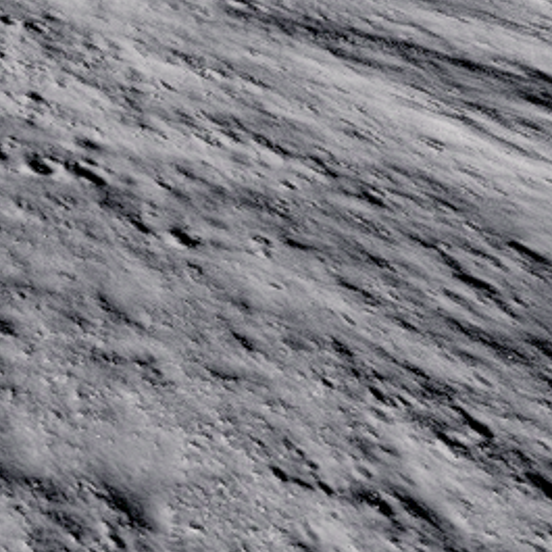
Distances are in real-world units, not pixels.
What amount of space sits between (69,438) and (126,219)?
6333mm

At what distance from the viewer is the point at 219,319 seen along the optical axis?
1183cm

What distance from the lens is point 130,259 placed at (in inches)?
501

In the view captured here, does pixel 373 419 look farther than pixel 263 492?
Yes

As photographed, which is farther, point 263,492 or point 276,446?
point 276,446

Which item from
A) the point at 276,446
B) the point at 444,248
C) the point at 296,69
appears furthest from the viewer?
the point at 296,69

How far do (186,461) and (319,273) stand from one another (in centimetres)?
616

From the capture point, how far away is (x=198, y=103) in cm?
2090

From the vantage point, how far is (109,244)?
42.5ft

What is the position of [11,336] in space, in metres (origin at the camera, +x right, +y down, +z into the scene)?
(-4.20, 0.96, 9.98)

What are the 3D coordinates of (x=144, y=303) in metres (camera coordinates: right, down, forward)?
(-2.38, 0.51, 11.66)

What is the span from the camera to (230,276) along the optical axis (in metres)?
13.1

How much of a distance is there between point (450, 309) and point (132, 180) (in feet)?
24.8

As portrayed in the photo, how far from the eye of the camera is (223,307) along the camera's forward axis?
12.2 metres

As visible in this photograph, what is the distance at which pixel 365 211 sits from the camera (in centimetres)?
1718

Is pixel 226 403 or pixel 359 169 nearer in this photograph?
pixel 226 403

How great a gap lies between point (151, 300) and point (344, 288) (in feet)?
13.5

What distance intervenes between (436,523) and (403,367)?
132 inches

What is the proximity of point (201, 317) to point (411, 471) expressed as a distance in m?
4.33

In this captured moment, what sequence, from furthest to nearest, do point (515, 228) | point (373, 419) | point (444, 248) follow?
point (515, 228), point (444, 248), point (373, 419)

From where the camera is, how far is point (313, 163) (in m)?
19.0

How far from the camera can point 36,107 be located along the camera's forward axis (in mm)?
17738

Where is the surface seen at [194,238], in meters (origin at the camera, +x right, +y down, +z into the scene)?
(-1.77, -0.73, 14.01)
